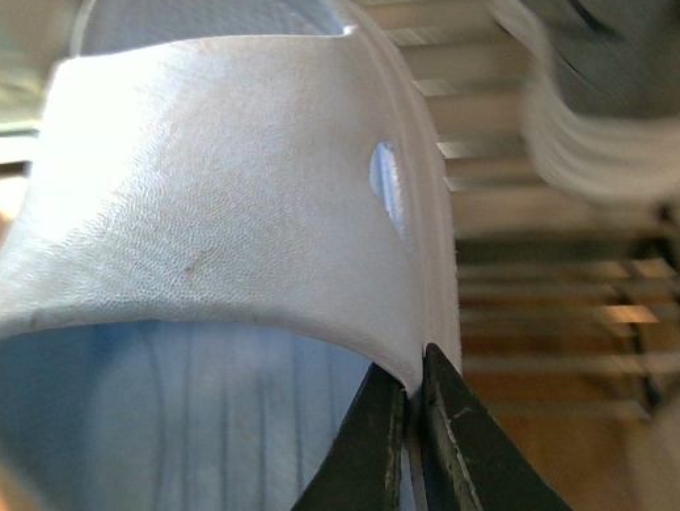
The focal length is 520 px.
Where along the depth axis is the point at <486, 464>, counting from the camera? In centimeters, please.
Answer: 6.7cm
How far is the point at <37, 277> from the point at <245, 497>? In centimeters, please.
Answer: 8.9cm
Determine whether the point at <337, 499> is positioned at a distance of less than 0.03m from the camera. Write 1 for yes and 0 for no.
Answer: 0
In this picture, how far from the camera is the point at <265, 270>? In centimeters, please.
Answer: 7.8cm
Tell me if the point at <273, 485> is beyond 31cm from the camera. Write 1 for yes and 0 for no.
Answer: 0
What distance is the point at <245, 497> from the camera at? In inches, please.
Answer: 5.6in
